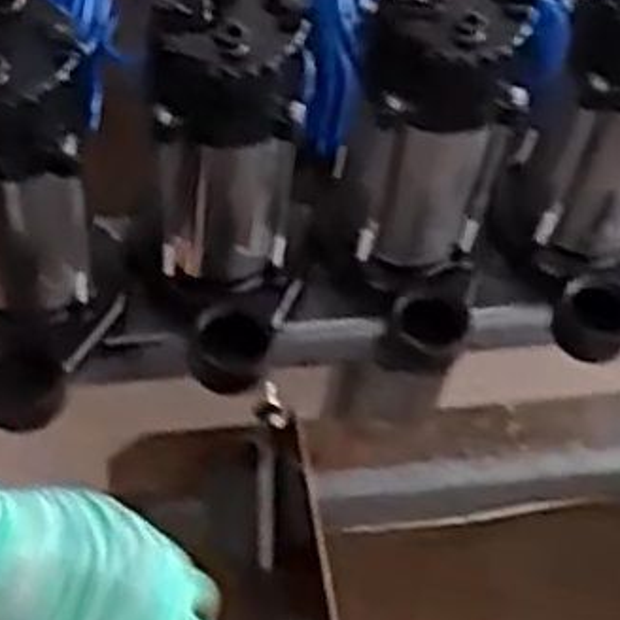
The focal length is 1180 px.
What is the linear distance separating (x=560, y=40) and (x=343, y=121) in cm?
16.7

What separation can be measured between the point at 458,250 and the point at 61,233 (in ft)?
0.903

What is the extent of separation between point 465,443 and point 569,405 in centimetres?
8.0

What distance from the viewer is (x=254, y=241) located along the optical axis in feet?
2.627

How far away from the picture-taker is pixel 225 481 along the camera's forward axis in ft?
2.450

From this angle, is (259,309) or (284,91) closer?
(284,91)

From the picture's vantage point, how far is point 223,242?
0.819 metres

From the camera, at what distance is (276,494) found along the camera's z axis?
27.97 inches

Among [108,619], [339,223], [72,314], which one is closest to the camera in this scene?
[108,619]

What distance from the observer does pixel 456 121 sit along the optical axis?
2.271 feet

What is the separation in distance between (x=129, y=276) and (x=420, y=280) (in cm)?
20.0

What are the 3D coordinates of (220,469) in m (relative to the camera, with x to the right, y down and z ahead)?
(-0.058, 0.102, 0.751)

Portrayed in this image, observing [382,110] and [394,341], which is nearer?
[382,110]

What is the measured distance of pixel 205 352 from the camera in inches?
29.56

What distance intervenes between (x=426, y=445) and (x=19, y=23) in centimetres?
37.7

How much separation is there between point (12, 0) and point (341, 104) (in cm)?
25.5

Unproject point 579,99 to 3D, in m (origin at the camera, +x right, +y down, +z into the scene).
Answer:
(0.163, -0.128, 0.723)

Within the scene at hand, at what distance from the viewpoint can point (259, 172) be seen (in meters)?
0.772

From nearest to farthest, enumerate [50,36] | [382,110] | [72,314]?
[50,36], [382,110], [72,314]

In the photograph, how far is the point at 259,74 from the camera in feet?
2.061

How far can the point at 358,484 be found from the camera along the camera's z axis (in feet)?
2.570

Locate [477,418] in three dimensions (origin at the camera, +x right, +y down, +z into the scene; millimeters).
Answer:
(113, 73, 798)

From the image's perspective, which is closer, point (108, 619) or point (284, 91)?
point (108, 619)
